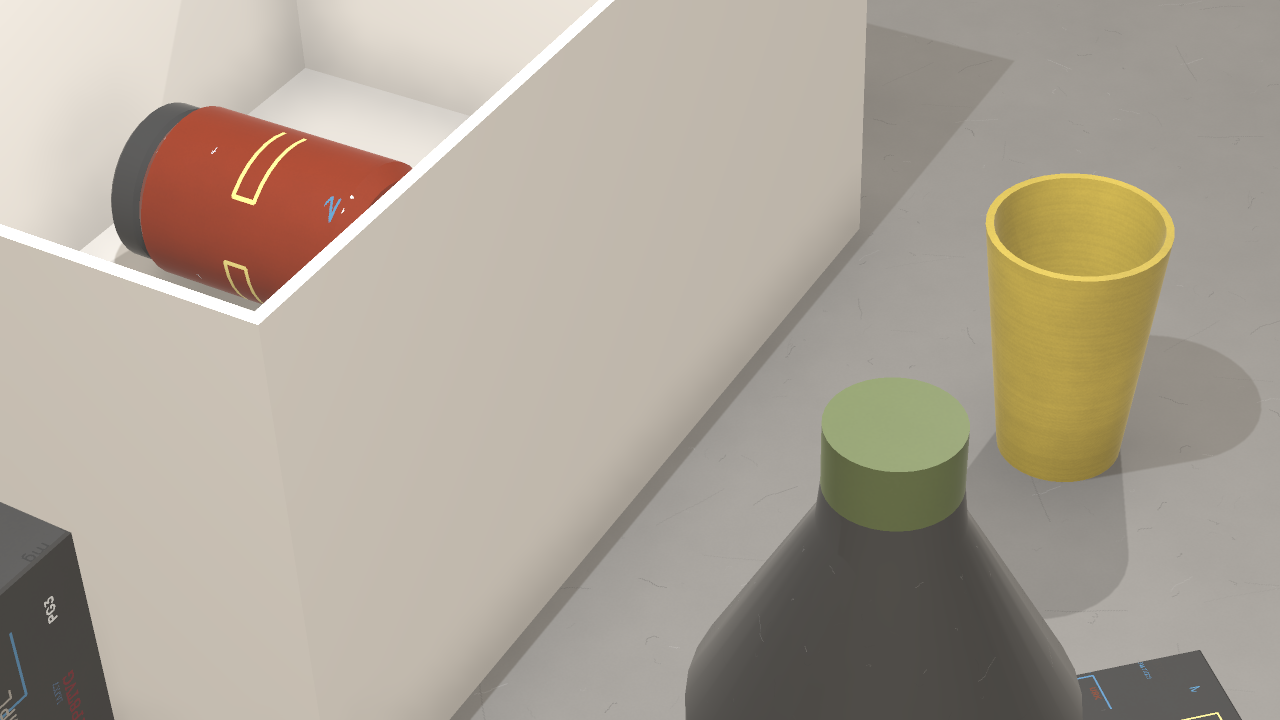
What is the distance between the jar at pixel [238, 196] and the cup at pixel [1068, 321], measured point to point? In inches, please. Answer in JSON.
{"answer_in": 13.4}
What is the distance between the spot at [829, 96] and the spot at [251, 202], measured point to point? In inches, please. Answer in JSON.
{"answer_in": 9.4}
What is the distance between the spot at [299, 368] and the spot at [1018, 677], measured point to point? In inches, please. Answer in JSON.
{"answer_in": 10.5}
What is the distance between the spot at [868, 189] and the spot at [378, 178], measured point to point? In inches, please. Answer in JSON.
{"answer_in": 9.4}
does the cup at pixel [1068, 321] sit further than 60 inches away from the lens
Answer in JSON.
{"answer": false}
Camera-to-spot at [1018, 677] range? In inches, please. Answer in JSON.
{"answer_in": 20.5}
